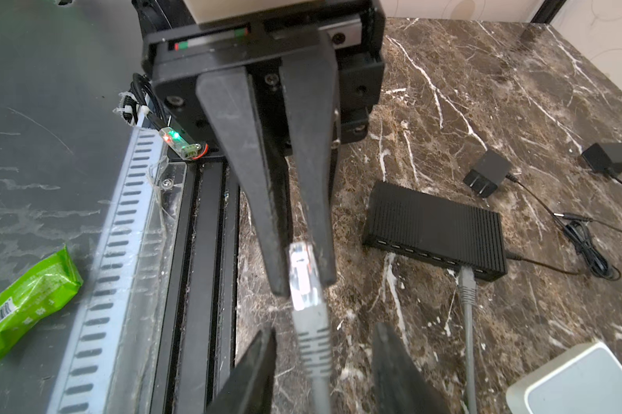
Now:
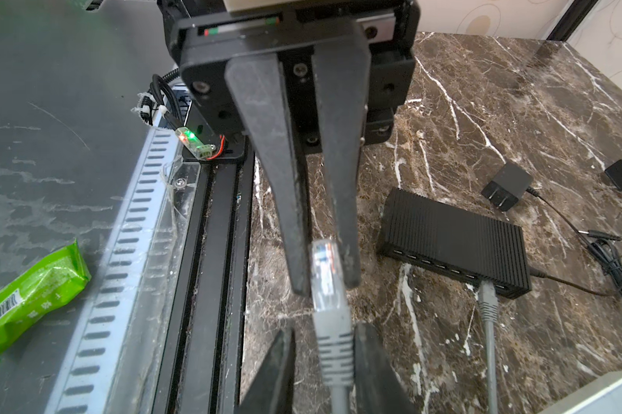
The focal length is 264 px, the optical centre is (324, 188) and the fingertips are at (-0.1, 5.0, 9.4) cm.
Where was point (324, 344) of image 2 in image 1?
[304, 339]
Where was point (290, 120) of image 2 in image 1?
[262, 131]
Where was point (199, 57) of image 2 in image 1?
[170, 73]
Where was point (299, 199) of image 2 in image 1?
[274, 206]
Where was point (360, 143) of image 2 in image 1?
[334, 146]
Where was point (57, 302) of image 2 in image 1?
[51, 307]
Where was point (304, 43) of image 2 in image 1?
[271, 55]
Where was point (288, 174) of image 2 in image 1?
[261, 184]
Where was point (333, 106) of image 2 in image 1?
[302, 116]
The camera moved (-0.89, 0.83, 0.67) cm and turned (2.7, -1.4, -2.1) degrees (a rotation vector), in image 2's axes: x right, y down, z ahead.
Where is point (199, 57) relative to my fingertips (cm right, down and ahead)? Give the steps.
In image 1: (170, 73)
Lens distortion: small
Without the rotation = (170, 73) rotated by (-2.7, 1.4, 2.1) degrees = (185, 84)
Disparity in y = 84 - 57 = 27 px
Pixels from centre = 84 - 188 = -104 px
Depth = (focal length * move down - pixels from centre * move ahead) / disparity = (264 * 0.83 - (-104) * 0.67) / 27 = (219.12 - (-69.68)) / 27 = 288.8 / 27 = 10.7 cm
Right of the camera: about -5.1 cm
Down from the camera: about -5.0 cm
From the fingertips = (right, down, depth) - fingertips = (-5.1, -5.0, 10.7) - (-0.1, 5.0, 9.4) = (-5.0, -10.0, 1.3) cm
Between the fingers? no
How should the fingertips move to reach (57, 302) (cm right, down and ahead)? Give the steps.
In image 1: (51, 307)
Lens distortion: small
Without the rotation = (51, 307) rotated by (-2.7, 1.4, 2.1) degrees = (54, 309)
Disparity in y = 309 - 302 = 7 px, too small to triangulate
Depth: about 20.0 cm
Right of the camera: about -20.4 cm
Down from the camera: about 8.1 cm
From the fingertips = (right, down, depth) - fingertips = (-20.4, 8.1, 20.0) - (-0.1, 5.0, 9.4) = (-20.3, 3.1, 10.6) cm
Between the fingers? no
